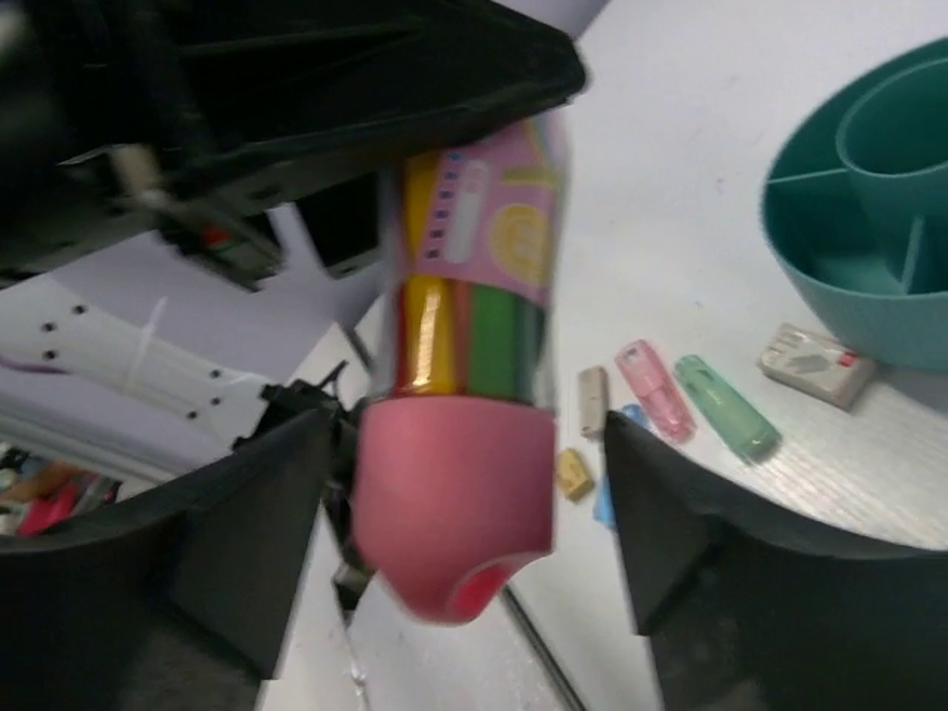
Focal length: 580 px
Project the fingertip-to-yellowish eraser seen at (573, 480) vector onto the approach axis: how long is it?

11.1 centimetres.

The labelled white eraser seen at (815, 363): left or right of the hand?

Right.

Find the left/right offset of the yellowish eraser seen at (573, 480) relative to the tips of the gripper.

Right 6.6 centimetres.

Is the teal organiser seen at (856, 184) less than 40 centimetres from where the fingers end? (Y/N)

Y.

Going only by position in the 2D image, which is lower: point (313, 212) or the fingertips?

The fingertips.

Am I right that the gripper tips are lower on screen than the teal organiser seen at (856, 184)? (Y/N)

Y.

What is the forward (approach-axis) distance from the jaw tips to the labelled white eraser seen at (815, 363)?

12.3 centimetres.

